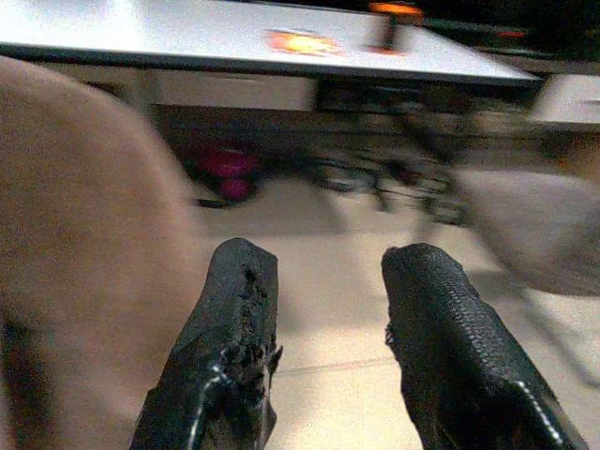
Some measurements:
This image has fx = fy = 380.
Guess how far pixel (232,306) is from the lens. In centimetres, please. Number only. 6.9
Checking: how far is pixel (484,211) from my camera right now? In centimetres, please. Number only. 86.5
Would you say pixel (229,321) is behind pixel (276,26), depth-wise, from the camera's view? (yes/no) No.
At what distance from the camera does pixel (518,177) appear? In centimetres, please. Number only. 97.0
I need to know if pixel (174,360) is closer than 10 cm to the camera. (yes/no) Yes.
